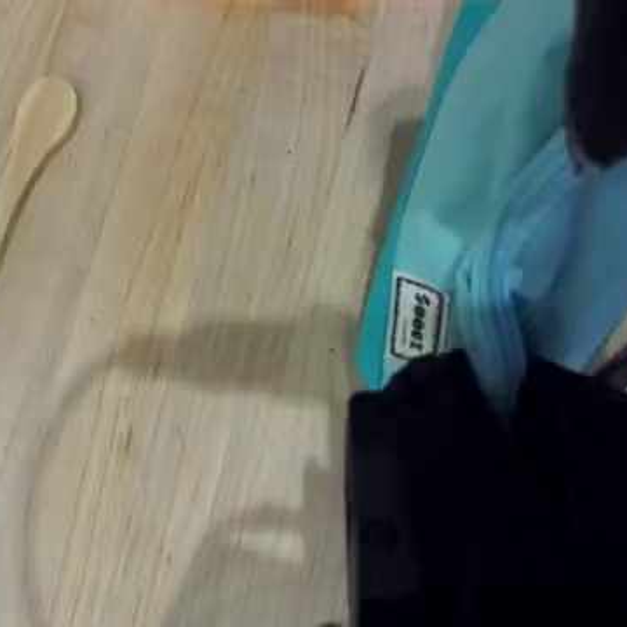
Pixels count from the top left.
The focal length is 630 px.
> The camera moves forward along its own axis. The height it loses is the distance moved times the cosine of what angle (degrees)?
9
